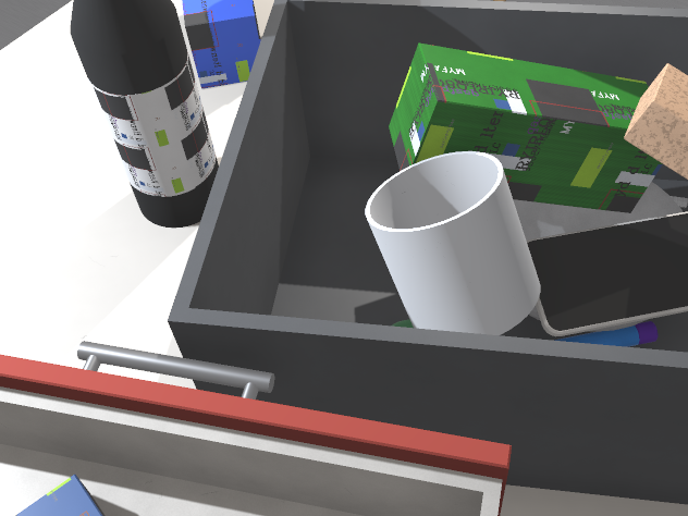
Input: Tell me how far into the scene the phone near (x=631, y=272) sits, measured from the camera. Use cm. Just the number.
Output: 60.3
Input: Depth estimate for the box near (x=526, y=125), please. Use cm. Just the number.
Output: 56.8
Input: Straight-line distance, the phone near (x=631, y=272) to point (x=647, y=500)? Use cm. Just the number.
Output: 15.6
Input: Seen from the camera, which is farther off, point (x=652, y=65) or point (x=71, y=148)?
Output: point (x=71, y=148)
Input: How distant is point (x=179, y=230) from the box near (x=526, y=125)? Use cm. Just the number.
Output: 32.0
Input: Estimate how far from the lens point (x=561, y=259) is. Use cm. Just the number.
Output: 60.4
